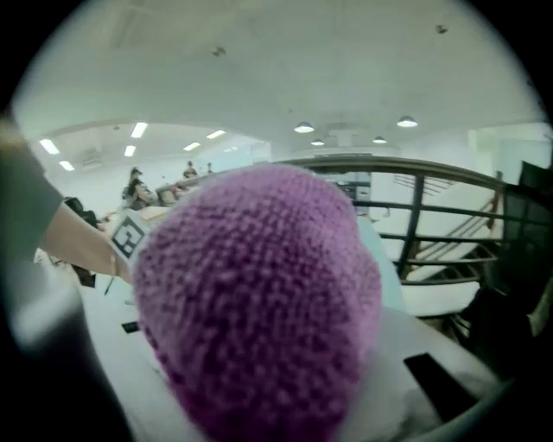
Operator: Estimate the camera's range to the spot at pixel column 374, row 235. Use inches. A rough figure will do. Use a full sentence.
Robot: The distance between the lens and the spot at pixel column 374, row 235 is 15 inches.
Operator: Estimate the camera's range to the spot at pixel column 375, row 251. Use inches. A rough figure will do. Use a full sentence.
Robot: The distance between the lens and the spot at pixel column 375, row 251 is 12 inches.
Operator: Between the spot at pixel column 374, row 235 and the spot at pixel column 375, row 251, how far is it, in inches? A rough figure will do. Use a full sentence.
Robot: A string stretched from the spot at pixel column 375, row 251 to the spot at pixel column 374, row 235 would measure 4 inches.
